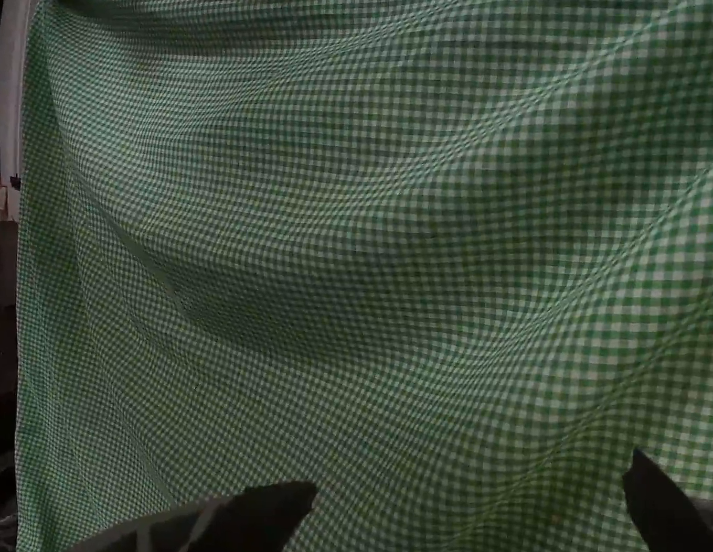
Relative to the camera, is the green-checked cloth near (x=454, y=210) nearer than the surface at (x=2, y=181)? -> yes
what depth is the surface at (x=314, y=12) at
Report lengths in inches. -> 13.7 in
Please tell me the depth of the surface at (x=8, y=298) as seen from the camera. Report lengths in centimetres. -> 111.1 cm
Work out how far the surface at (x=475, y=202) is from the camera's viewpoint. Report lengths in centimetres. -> 25.2 cm
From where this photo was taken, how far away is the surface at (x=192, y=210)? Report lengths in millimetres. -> 400 mm
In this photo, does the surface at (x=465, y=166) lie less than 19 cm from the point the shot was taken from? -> no
